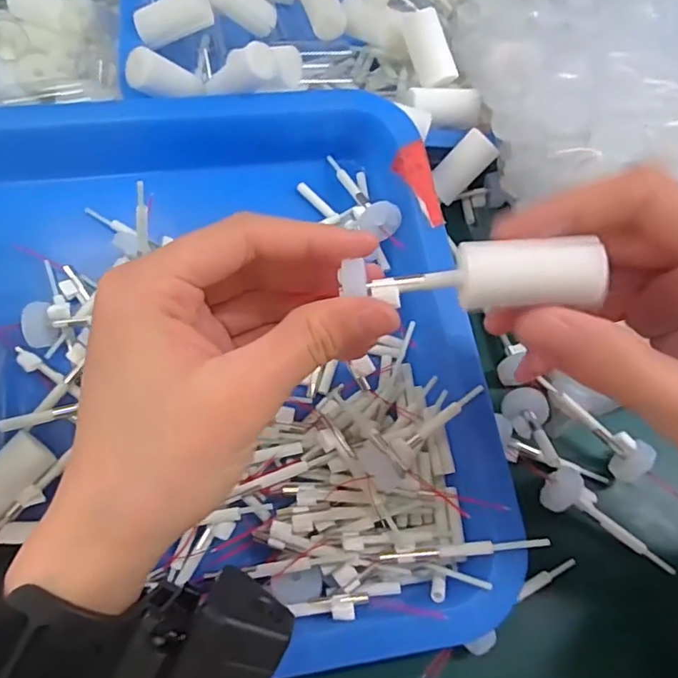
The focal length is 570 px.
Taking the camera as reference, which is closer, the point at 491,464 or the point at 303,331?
the point at 303,331

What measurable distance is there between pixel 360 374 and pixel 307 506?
6.4cm

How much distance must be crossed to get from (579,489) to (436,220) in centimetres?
13.9

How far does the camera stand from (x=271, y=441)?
9.88 inches

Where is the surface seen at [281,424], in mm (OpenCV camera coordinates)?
(-26, 39, 254)

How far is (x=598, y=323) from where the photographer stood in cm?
16.6

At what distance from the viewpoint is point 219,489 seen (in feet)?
0.537

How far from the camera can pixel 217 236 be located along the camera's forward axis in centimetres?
16.7

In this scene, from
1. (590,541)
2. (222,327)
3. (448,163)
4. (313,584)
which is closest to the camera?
(222,327)

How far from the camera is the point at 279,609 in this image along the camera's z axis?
0.187 meters

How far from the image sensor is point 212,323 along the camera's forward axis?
0.632 ft

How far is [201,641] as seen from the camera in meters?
0.167

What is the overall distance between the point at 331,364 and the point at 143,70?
17.5 cm

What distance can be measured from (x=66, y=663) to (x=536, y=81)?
12.54 inches

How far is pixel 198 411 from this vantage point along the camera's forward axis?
152 mm

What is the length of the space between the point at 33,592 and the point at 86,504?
0.025 m

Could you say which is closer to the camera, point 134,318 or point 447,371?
point 134,318

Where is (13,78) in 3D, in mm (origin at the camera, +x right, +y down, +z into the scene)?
(-182, -145, 303)

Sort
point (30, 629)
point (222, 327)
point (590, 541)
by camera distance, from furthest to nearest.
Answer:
point (590, 541), point (222, 327), point (30, 629)

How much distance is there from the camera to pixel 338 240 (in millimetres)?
178

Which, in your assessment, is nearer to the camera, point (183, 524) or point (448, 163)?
point (183, 524)

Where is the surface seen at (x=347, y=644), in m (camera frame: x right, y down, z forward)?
(0.003, 0.116, 0.217)

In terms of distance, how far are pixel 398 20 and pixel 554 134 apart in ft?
0.376
